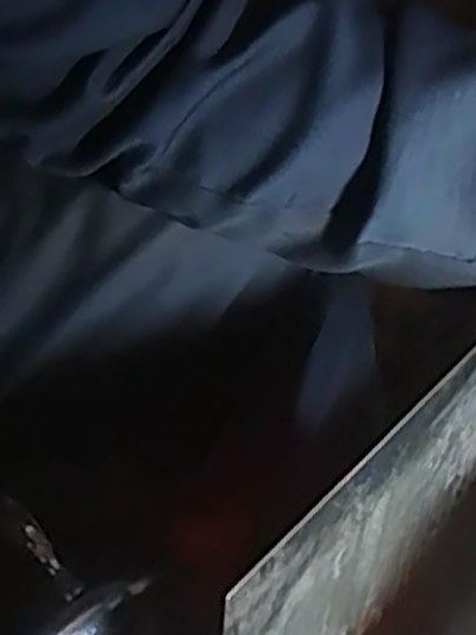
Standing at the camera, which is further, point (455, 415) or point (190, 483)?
point (190, 483)

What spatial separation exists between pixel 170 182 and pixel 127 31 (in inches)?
2.86

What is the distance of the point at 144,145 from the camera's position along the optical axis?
1.112ft

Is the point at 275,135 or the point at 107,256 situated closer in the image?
the point at 275,135

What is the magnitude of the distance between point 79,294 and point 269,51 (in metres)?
0.161

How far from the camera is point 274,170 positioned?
323 mm

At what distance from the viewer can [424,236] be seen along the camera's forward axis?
1.040 ft

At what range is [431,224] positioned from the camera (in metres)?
0.315

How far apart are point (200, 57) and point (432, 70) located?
0.294 feet

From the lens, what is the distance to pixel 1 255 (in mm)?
402

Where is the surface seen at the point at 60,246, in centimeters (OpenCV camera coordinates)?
(-8.6, -3.5, 39.6)

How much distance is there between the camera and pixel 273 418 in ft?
1.550

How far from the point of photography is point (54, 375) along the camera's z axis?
466 millimetres

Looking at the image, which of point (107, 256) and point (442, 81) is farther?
point (107, 256)

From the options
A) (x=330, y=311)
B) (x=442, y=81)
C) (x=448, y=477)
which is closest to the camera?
(x=442, y=81)

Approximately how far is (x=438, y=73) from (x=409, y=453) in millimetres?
137

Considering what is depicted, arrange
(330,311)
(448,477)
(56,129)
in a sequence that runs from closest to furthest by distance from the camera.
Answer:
(56,129), (448,477), (330,311)

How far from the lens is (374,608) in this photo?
0.383 m

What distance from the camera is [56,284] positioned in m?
0.404

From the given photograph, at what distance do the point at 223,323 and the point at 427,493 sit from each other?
0.505ft

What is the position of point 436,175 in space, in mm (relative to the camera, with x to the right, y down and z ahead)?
(76, -54, 308)

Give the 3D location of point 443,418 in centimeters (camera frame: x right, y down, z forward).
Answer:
(7.4, 3.5, 30.5)

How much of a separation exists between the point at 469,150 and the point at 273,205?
0.275 ft
